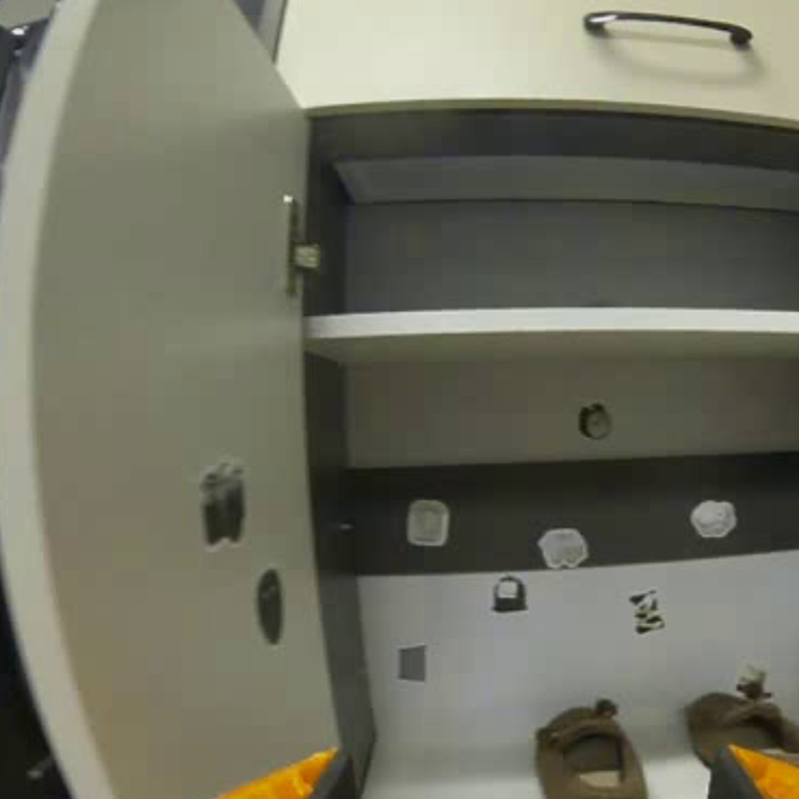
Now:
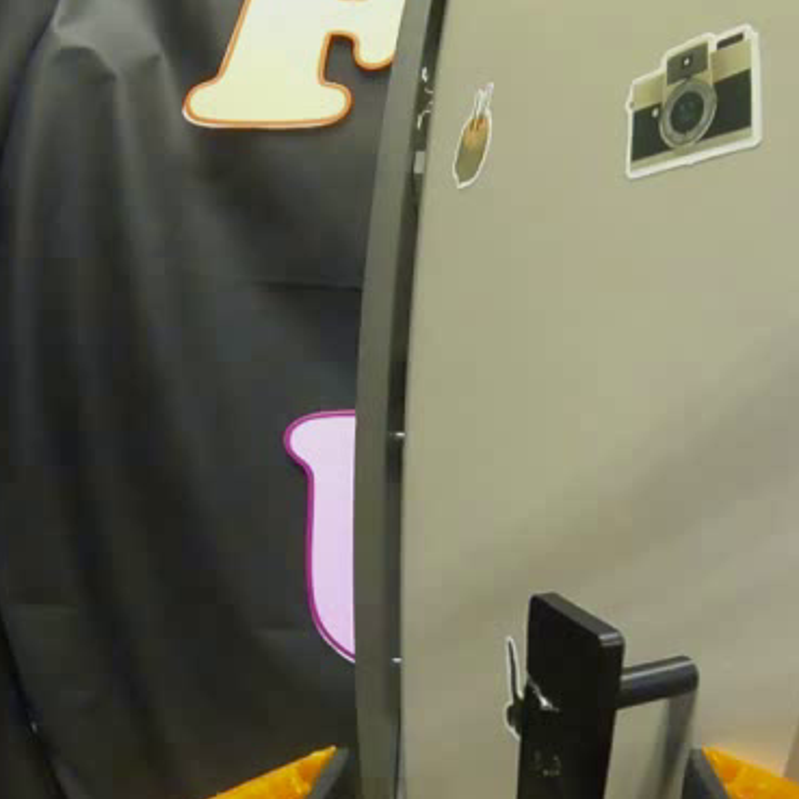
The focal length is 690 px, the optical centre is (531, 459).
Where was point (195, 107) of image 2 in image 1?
hidden
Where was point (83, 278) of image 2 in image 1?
hidden
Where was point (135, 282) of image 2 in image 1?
hidden
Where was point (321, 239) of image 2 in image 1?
hidden
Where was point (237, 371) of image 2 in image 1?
hidden
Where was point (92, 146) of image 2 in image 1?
hidden
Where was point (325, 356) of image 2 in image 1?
hidden
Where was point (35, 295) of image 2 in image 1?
hidden
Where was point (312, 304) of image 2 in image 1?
hidden
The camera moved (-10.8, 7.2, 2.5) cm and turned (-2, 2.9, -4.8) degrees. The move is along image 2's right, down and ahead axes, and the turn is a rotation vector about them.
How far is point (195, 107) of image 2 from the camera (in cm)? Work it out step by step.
Match in image 1: hidden, so can't triangulate
Estimated depth ≈ 54.0 cm
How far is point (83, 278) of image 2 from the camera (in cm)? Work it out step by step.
Match in image 1: hidden, so can't triangulate
Estimated depth ≈ 52.7 cm
